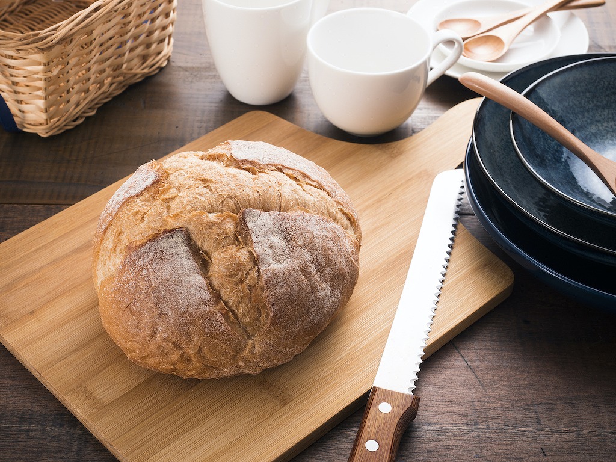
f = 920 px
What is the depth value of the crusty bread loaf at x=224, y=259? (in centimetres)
57.4 cm
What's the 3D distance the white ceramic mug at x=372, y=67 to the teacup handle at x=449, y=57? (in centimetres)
6.3 cm
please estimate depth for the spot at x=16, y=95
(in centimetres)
70.7 cm
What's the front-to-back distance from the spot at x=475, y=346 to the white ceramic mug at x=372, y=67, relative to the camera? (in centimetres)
13.4 cm
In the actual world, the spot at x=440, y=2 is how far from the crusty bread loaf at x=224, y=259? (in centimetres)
37.8 cm
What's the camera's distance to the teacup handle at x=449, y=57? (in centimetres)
72.8 cm
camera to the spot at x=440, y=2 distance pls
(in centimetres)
82.8 cm
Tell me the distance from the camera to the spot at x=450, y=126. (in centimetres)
74.0 cm
